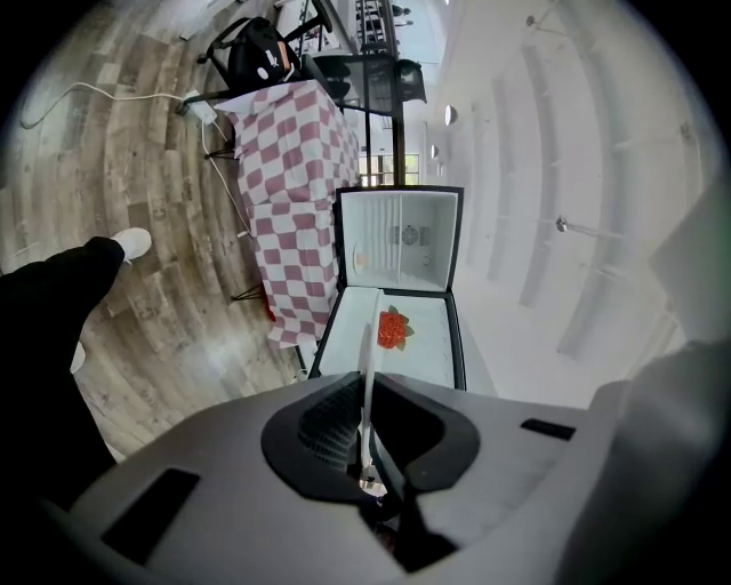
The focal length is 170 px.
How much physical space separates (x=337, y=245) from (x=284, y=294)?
0.313 m

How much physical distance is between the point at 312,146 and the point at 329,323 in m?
0.588

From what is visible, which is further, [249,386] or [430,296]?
[249,386]

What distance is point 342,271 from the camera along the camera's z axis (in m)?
0.728

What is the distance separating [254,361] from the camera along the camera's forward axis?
1.160 meters

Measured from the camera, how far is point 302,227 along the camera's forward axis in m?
0.568

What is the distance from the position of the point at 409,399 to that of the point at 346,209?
2.221 feet

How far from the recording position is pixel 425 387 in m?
0.082

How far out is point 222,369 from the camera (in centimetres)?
85.9

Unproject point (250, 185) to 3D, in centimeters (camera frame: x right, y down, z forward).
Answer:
(-44.6, -41.1, 53.8)

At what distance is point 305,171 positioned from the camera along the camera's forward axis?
1.607 ft

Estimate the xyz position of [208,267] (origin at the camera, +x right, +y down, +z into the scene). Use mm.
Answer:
(-879, -129, 768)

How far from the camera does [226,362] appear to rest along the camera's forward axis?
90.0 cm

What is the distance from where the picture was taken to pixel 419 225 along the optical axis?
76.2 centimetres

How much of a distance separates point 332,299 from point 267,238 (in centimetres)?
36.3

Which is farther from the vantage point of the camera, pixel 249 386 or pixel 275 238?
pixel 249 386

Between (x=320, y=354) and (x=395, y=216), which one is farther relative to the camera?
(x=395, y=216)

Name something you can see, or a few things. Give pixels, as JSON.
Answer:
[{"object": "plate", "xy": [371, 354]}, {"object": "strawberry", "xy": [393, 329]}]
